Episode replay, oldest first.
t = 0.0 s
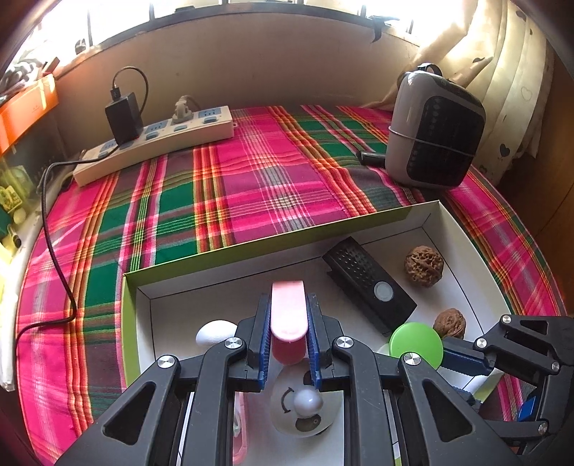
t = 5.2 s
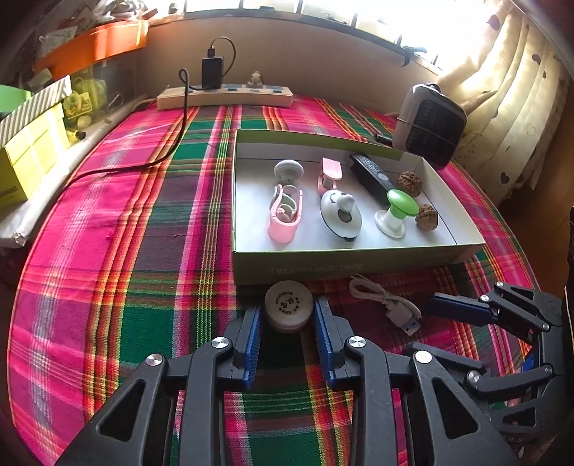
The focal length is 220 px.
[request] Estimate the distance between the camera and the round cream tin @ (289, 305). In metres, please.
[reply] The camera sees the round cream tin @ (289, 305) at a depth of 0.111 metres.
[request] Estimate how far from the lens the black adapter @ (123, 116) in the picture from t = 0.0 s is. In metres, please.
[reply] Along the camera's viewing axis, the black adapter @ (123, 116) in the picture from t = 0.0 s is 0.192 metres out.
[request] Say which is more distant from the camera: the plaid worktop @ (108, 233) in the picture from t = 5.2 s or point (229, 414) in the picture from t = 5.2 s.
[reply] Of the two, the plaid worktop @ (108, 233) in the picture from t = 5.2 s and point (229, 414) in the picture from t = 5.2 s, the farther is the plaid worktop @ (108, 233) in the picture from t = 5.2 s.
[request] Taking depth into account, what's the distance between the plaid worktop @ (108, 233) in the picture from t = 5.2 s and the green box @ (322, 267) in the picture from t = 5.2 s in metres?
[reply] The direct distance between the plaid worktop @ (108, 233) in the picture from t = 5.2 s and the green box @ (322, 267) in the picture from t = 5.2 s works out to 0.169 metres.
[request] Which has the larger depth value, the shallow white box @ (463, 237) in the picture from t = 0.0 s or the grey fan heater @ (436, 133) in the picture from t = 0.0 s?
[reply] As for the shallow white box @ (463, 237) in the picture from t = 0.0 s and the grey fan heater @ (436, 133) in the picture from t = 0.0 s, the farther away is the grey fan heater.
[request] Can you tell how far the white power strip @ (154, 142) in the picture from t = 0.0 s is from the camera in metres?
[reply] In camera coordinates, the white power strip @ (154, 142) in the picture from t = 0.0 s has a depth of 0.224 metres.
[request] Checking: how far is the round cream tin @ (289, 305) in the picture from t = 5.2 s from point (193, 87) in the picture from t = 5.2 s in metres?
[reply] distance from the round cream tin @ (289, 305) in the picture from t = 5.2 s to point (193, 87) in the picture from t = 5.2 s is roughly 0.425 metres
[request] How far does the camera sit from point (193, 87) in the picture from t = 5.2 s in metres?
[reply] The camera's distance to point (193, 87) in the picture from t = 5.2 s comes out to 0.315 metres.
